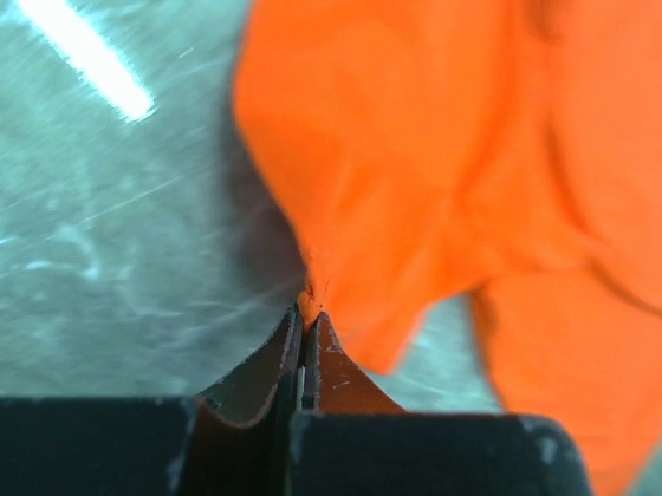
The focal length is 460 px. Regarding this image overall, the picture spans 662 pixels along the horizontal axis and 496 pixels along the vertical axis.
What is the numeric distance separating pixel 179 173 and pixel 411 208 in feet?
0.398

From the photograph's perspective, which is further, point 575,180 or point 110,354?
point 575,180

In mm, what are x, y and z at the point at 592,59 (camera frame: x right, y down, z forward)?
(170, -122, 303)

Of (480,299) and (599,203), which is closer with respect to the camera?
(480,299)

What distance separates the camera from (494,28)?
0.854 feet

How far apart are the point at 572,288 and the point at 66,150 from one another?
32.9cm

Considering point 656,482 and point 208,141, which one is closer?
point 208,141

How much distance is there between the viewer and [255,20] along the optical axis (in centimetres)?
19.6

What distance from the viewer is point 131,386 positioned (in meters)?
0.195

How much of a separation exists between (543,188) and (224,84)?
20.5 centimetres

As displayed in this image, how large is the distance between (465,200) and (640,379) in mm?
290

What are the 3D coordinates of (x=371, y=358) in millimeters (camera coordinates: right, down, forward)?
(23, 61, 255)

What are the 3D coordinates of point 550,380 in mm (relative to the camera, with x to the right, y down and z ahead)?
(166, 101, 345)

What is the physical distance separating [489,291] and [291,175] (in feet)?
0.512

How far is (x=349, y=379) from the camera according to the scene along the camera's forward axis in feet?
0.291

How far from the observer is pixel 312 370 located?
94 mm

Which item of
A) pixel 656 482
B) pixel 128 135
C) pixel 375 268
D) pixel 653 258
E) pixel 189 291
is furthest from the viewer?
pixel 656 482

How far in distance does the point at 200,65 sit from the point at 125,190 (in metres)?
0.059

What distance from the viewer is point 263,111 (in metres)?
0.200

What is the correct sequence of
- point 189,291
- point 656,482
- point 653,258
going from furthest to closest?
point 656,482 > point 653,258 > point 189,291

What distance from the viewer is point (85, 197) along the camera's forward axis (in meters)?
0.175

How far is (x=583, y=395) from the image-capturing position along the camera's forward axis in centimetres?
37.0

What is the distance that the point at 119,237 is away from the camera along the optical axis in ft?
0.602
